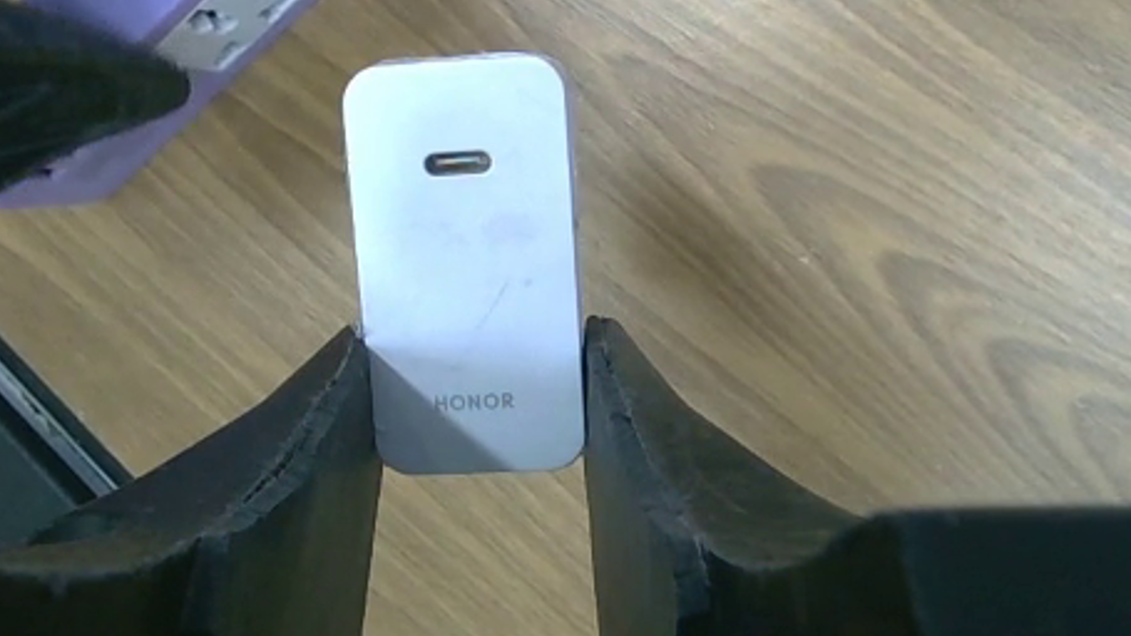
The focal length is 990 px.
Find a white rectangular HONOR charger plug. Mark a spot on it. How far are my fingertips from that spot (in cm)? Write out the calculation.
Where the fingertips would meet: at (485, 343), depth ≈ 14.9 cm
White rectangular HONOR charger plug: at (461, 165), depth ≈ 13.0 cm
Ahead = object depth - fingertip depth = 13.0 - 14.9 = -1.9 cm
Right of the fingertips ≈ -0.3 cm
Down from the fingertips ≈ -2.6 cm
Straight-line distance = √(ahead² + right² + down²) = √((-1.9)² + (-0.3)² + (-2.6)²) = 3.2 cm
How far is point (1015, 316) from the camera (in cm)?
21.7
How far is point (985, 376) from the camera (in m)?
0.219
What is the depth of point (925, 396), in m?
0.223
